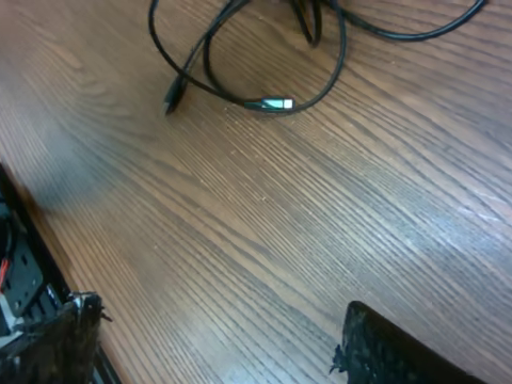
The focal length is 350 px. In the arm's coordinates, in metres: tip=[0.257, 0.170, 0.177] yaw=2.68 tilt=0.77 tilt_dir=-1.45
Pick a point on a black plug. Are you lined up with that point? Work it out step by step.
Black plug: at (174, 96)
Where the gripper would land if it went straight down: (344, 281)
Offset right in the picture ≈ -0.163 m
Offset up in the picture ≈ 0.184 m
Picture right, in the arm's axes = (cos(yaw), sin(yaw)) = (cos(2.68), sin(2.68)) = (-0.895, 0.445)
Picture up, in the arm's axes = (-sin(yaw), cos(yaw)) = (-0.445, -0.895)
Move = offset right × picture right + offset up × picture up = -0.163 × (-0.895, 0.445) + 0.184 × (-0.445, -0.895) = (0.064, -0.237) m
New position = tip + move = (0.257, 0.170) + (0.064, -0.237) = (0.321, -0.067) m
Distance to move = √(0.064² + (-0.237)²) = 0.245 m
Lined up (within 0.02 m)? 0.245 ≥ 0.02, so no
